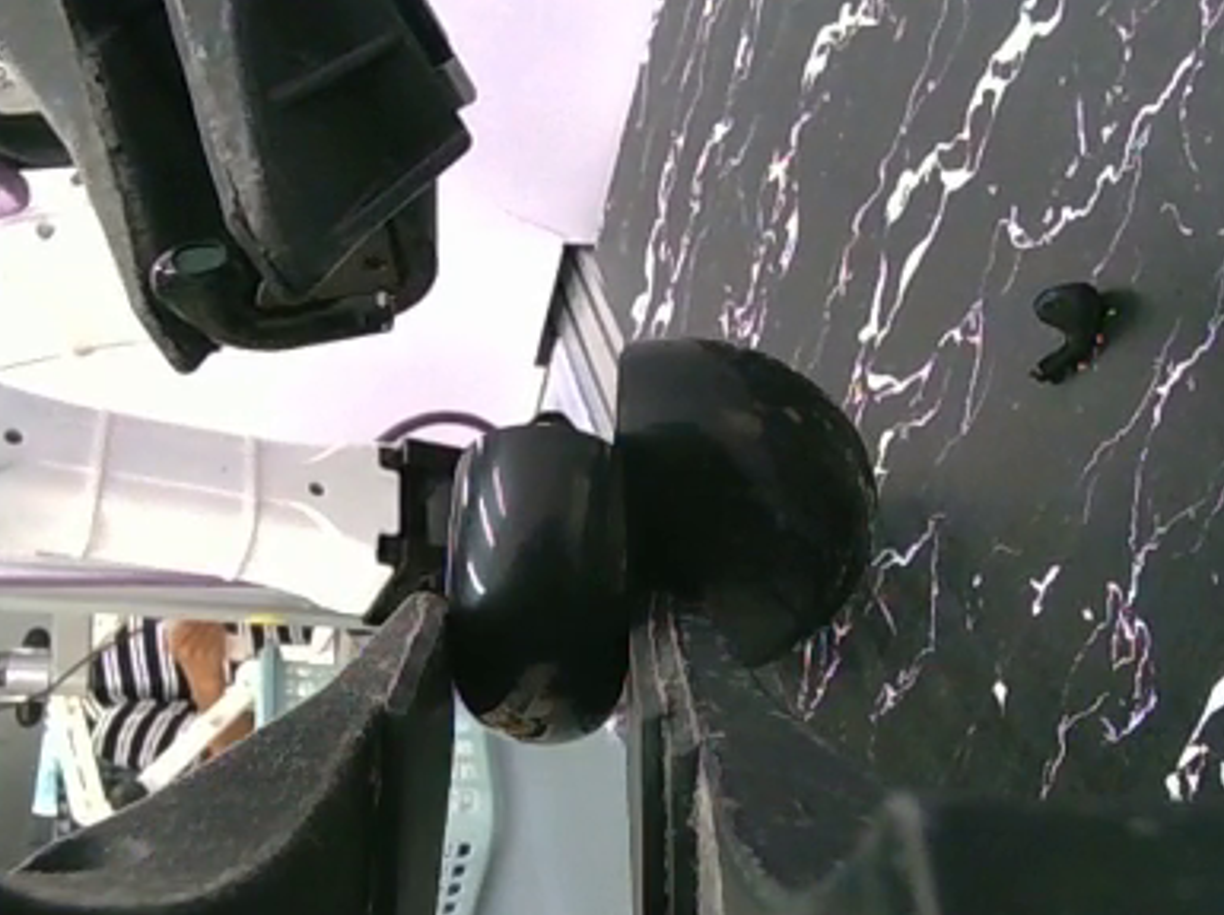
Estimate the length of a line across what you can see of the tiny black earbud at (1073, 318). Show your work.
Actual span ≈ 2.5 cm
Opposite edges: (1071, 374), (1075, 285)
Apparent span = √((1075 - 1071)² + (374 - 285)²) = 89 px
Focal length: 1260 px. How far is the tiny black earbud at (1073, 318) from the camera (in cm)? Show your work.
Distance = focal length · actual span / apparent span = 1260 · 2.5 / 89 = 35.4 cm
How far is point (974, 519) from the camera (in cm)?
37.4
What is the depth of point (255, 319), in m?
0.178
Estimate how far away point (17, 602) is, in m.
0.785
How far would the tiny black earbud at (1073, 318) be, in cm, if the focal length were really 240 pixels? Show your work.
Distance = focal length · actual span / apparent span = 240 · 2.5 / 89 = 6.7 cm
